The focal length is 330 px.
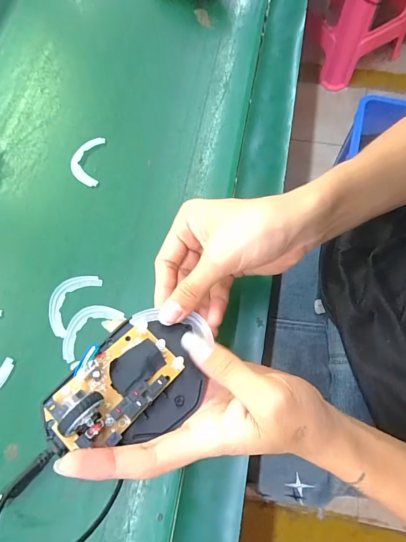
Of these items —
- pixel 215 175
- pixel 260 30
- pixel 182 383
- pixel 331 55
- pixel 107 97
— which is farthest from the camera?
pixel 331 55

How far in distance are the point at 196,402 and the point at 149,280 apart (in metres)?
0.146

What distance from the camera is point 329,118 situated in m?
1.317

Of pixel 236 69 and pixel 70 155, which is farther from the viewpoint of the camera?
pixel 236 69

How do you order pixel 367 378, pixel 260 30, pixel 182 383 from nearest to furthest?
1. pixel 182 383
2. pixel 367 378
3. pixel 260 30

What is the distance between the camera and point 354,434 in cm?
22.7

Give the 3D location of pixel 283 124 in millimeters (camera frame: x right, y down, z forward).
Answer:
(92, -168, 378)

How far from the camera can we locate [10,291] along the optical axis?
33.3 centimetres

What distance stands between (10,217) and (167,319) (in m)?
0.234

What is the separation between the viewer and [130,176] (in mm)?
370

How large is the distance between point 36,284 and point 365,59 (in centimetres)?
153.0

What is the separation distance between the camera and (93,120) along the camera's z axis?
15.49 inches

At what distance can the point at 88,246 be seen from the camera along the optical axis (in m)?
0.346

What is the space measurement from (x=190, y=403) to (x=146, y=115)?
0.323 meters

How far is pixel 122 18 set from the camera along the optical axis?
471mm

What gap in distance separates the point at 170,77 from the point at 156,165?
12.9 centimetres

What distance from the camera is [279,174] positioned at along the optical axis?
1.168ft

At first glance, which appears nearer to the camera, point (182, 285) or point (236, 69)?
point (182, 285)

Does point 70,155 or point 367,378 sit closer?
point 367,378

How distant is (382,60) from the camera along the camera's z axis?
1332mm

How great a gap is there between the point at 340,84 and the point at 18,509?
155.0 centimetres

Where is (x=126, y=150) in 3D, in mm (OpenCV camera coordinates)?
(-86, -136, 377)

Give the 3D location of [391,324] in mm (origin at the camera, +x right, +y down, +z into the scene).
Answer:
(172, 49, 302)
